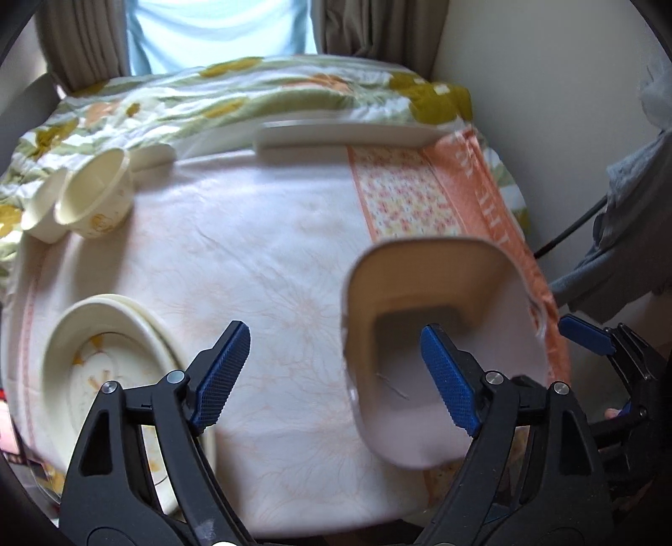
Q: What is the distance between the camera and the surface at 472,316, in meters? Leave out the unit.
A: 0.23
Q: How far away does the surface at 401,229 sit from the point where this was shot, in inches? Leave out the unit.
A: 11
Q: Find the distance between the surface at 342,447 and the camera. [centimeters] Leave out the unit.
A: 16
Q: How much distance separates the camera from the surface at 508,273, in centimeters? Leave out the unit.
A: 19
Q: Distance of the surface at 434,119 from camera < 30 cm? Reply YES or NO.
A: NO.
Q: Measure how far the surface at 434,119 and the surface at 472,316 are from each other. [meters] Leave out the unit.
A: 0.70
